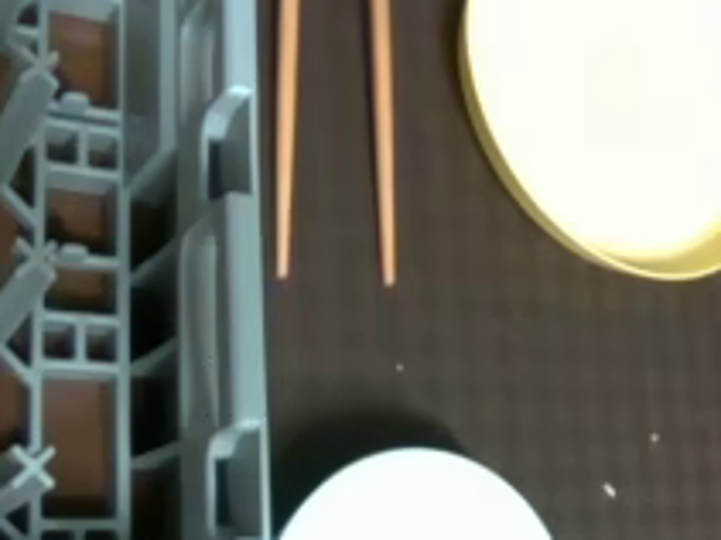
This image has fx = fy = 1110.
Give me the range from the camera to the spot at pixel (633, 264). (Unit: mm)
Depth: 496 mm.
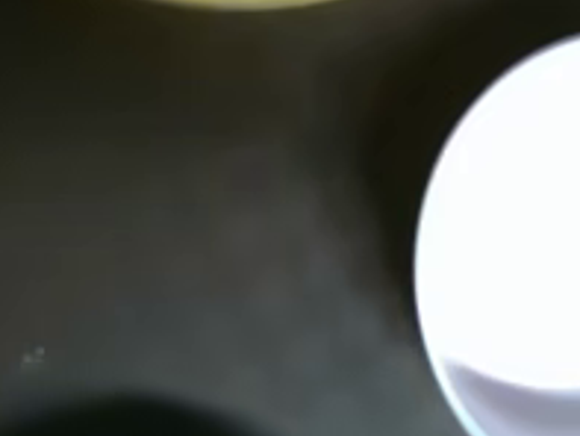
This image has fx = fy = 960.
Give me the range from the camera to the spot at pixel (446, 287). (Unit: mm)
Depth: 258 mm.
